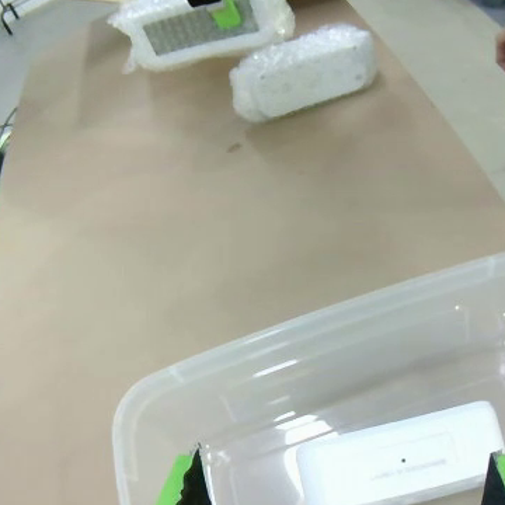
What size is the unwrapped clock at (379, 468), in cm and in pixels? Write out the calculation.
Physical span ≈ 13.1 cm
Endpoints: (302, 487), (502, 439)
Span in pixels = √((502 − 302)² + (487 − 439)²) = 206 px
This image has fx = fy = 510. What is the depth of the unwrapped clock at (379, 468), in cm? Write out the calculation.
Depth = focal length × physical span ÷ span in pixels = 510 × 13.1 ÷ 206 = 32.4 cm
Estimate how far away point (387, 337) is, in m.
0.361
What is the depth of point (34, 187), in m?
0.610
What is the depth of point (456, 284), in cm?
33.2
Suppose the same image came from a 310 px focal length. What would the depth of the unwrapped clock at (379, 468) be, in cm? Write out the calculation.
Depth = focal length × physical span ÷ span in pixels = 310 × 13.1 ÷ 206 = 19.7 cm
